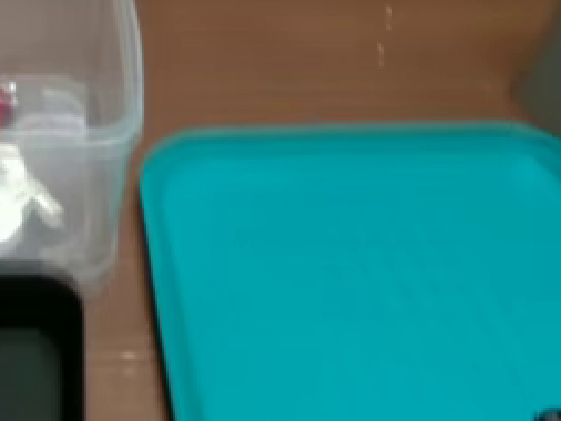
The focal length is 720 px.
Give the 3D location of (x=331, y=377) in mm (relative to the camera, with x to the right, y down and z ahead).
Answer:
(23, 82, 363)

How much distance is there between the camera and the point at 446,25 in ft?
2.15

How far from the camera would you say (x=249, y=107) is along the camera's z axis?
0.51 m

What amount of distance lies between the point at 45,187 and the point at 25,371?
87 millimetres

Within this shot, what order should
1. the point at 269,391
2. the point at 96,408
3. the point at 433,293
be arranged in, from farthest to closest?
the point at 433,293, the point at 269,391, the point at 96,408

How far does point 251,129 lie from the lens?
49.7 cm

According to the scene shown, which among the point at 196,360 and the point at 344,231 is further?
the point at 344,231

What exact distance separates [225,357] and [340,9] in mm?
387

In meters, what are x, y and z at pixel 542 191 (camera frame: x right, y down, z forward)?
(0.170, -0.013, 0.503)

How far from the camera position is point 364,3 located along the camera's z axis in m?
0.66

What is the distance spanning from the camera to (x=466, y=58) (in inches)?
24.42

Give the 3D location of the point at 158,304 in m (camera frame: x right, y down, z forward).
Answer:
(-0.062, 0.047, 0.359)

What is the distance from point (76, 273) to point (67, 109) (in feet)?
0.47

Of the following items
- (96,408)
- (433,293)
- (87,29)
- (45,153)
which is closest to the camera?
(45,153)

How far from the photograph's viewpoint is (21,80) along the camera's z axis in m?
0.47

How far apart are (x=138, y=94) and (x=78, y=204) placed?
0.06m

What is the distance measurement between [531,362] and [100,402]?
0.22 m

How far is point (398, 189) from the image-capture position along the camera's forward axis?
0.47m

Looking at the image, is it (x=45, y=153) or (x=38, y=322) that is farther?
(x=38, y=322)

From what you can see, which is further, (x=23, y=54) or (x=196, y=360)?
(x=23, y=54)

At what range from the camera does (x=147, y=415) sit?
1.076 feet

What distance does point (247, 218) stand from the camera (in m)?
0.43
